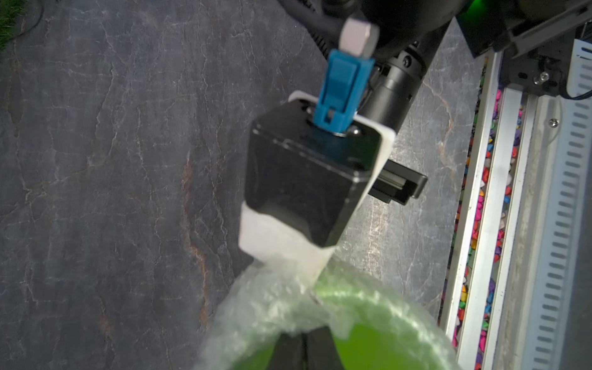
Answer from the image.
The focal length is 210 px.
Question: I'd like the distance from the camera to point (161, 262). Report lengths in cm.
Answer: About 22.3 cm.

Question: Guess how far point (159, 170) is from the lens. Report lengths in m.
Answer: About 0.226 m.

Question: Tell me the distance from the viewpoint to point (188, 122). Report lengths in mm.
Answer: About 228 mm.

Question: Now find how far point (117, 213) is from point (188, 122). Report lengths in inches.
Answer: About 4.5 in.

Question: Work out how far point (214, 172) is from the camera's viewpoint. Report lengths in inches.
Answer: About 8.9 in.

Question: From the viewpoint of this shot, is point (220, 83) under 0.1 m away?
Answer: Nope.

